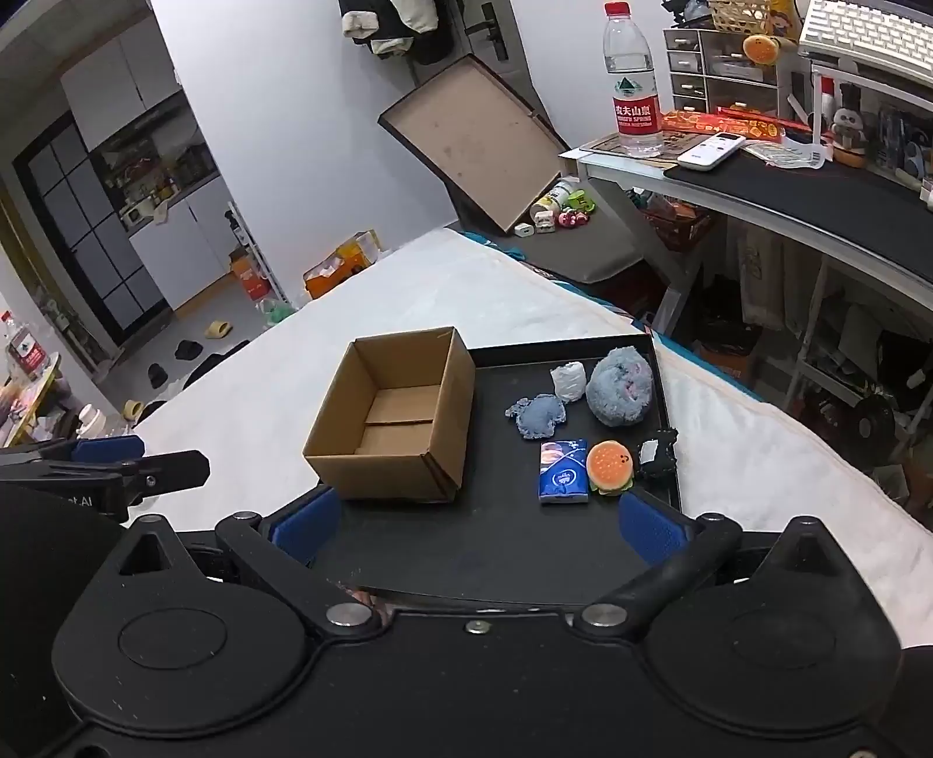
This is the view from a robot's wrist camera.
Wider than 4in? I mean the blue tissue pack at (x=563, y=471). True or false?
False

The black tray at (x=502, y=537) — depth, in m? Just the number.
0.43

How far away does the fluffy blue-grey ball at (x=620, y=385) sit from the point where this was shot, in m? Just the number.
0.46

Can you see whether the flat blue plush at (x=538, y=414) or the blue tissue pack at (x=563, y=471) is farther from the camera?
flat blue plush

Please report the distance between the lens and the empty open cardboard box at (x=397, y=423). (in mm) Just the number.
574

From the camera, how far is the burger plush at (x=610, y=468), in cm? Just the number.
42

